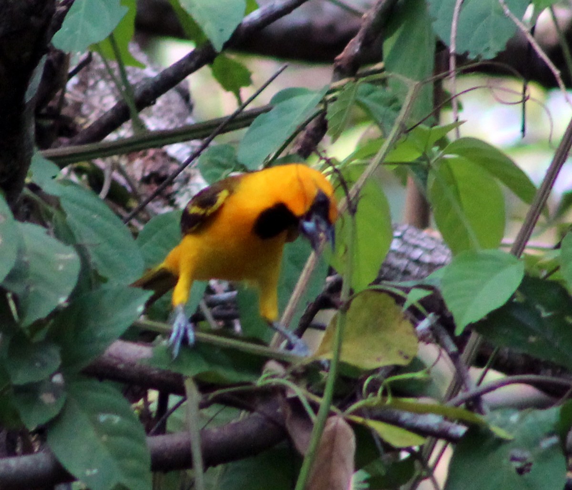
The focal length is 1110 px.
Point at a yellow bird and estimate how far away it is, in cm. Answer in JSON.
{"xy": [243, 237], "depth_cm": 79.0}
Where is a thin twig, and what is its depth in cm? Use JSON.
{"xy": [202, 146], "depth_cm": 75.0}
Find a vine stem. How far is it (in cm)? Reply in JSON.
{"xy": [355, 191], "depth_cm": 62.0}
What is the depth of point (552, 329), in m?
0.609
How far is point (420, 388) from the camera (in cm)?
62.6
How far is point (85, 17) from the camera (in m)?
0.682
